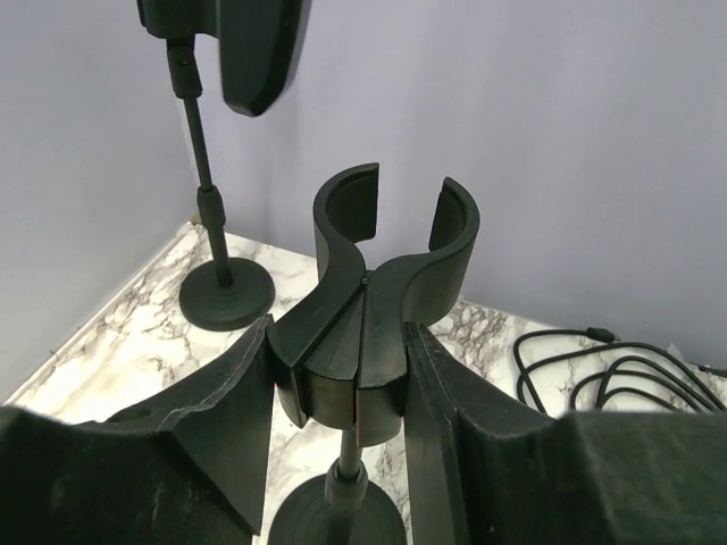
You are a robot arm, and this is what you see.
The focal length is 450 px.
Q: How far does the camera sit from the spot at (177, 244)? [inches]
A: ~23 in.
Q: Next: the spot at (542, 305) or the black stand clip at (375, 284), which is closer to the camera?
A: The black stand clip at (375, 284).
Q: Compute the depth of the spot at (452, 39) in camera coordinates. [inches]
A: ~16 in.
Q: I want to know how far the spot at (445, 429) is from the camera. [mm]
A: ~76 mm.
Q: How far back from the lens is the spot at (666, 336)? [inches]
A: ~22 in.
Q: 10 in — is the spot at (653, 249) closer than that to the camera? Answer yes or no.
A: No.
